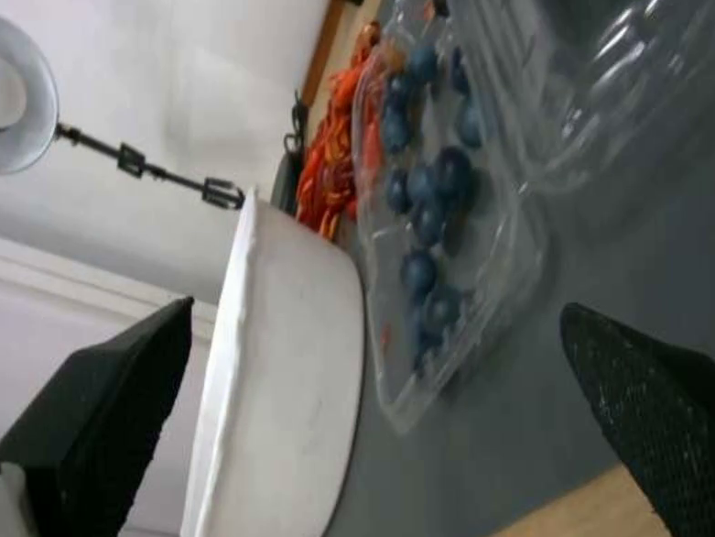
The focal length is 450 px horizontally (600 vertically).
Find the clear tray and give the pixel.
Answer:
[432,228]

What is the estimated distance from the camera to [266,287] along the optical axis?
27.2 centimetres

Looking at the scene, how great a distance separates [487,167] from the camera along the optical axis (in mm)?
216

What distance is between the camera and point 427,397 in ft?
0.724

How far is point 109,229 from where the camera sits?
38.22 inches

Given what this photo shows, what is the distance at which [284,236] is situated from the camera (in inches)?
11.83

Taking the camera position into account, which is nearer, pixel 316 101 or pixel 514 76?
pixel 514 76

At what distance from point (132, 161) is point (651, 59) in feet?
2.444

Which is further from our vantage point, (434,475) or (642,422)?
(434,475)

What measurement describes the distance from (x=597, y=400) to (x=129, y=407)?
0.104m

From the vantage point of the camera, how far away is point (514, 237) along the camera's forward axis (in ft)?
0.617

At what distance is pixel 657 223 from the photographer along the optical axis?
13.1cm

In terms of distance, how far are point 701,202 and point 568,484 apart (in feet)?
0.235

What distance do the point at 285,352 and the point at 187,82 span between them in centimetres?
63.6

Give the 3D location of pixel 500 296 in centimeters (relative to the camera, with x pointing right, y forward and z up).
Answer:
(6.0, 18.9, -0.9)

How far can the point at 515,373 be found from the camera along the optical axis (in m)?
0.172

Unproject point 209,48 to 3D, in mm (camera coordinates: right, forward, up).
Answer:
(-245, 724, 271)

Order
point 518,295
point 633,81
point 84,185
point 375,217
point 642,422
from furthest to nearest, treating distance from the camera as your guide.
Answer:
point 84,185 > point 375,217 > point 518,295 > point 633,81 > point 642,422
